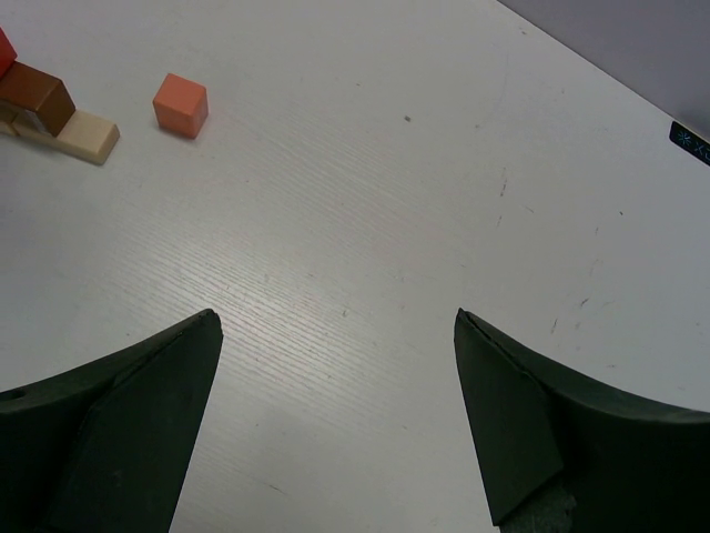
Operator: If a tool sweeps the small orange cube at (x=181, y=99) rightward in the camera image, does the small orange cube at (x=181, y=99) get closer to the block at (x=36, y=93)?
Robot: No.
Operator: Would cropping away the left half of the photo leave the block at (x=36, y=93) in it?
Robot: No.
